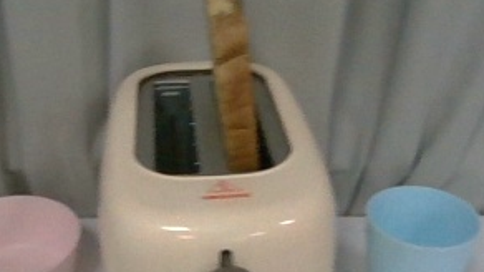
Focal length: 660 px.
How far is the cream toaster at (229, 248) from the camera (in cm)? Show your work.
Physical span ~ 12.0 cm
Edge pixels: (101, 248), (333, 248)
Apparent span = 333 - 101 = 232 px
Distance from the camera = focal length * physical span / apparent span = 660 * 12.0 / 232 = 34.1 cm
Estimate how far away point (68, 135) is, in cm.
53.5
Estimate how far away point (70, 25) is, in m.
0.479
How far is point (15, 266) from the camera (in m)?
0.547
